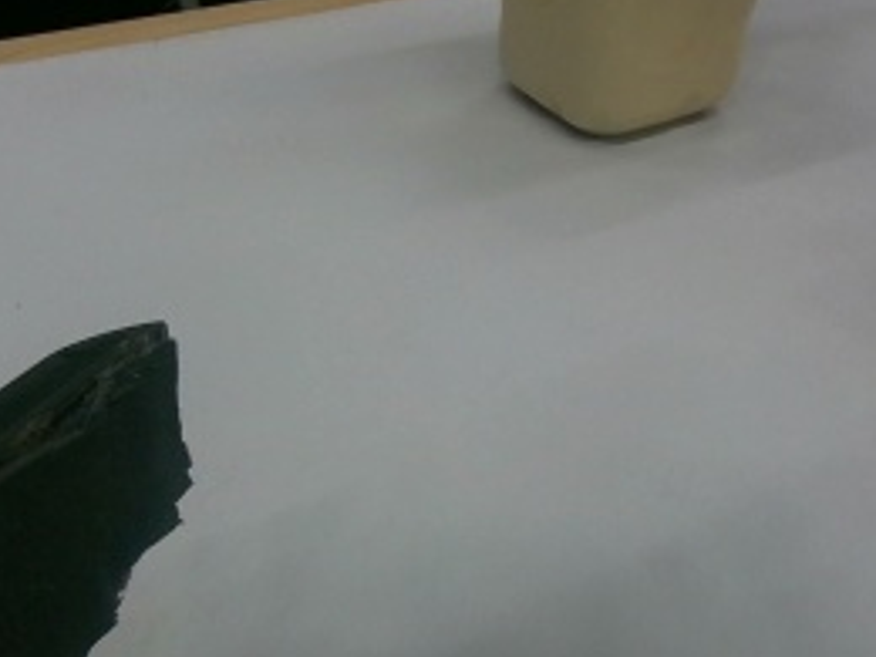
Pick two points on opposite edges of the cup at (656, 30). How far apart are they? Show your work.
Actual span ≈ 9.7 cm
Endpoints: (500, 30), (746, 30)
Span in pixels = 746 - 500 = 246 px
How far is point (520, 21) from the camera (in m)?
0.293
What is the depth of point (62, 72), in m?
0.343
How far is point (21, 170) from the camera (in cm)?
27.8
